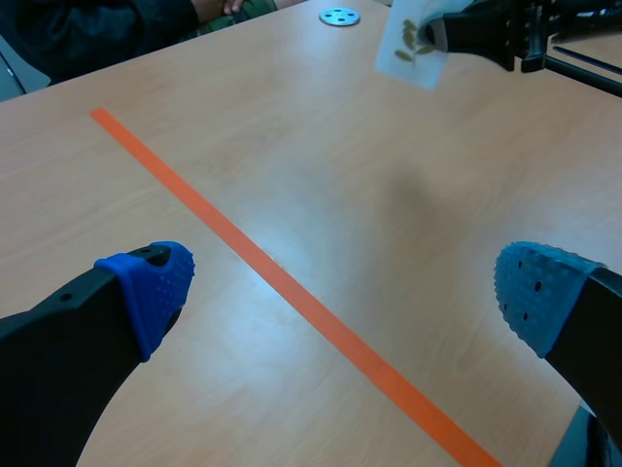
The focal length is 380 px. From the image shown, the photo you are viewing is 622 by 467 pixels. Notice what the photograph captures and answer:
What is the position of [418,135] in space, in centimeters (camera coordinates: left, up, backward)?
(-13.0, 13.2, -47.5)

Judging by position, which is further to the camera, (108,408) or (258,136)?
(258,136)

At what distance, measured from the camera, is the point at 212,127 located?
46.7 cm

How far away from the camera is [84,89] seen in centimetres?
50.9

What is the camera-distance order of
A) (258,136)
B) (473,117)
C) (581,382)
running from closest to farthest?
(581,382) → (258,136) → (473,117)

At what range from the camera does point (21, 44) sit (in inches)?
26.87

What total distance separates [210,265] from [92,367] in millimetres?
273

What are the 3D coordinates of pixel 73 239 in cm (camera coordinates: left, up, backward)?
(22.6, 0.2, -35.5)

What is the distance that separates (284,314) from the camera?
0.317 meters

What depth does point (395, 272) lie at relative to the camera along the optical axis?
1.141 feet

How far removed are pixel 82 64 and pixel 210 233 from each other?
0.588 m

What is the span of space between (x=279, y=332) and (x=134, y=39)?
693mm

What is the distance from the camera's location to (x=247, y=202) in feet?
1.291

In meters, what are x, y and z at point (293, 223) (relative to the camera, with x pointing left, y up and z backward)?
(0.021, 0.018, -0.379)

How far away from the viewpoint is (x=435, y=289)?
338 mm

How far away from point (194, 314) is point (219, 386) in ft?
0.211

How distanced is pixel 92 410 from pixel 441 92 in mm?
571

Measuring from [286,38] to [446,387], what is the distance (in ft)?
1.874

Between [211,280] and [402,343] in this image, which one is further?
[211,280]

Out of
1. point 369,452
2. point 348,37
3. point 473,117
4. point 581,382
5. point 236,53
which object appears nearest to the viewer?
point 581,382

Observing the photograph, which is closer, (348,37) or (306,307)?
(306,307)

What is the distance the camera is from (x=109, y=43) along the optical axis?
70.2 centimetres

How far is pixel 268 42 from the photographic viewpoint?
609 millimetres
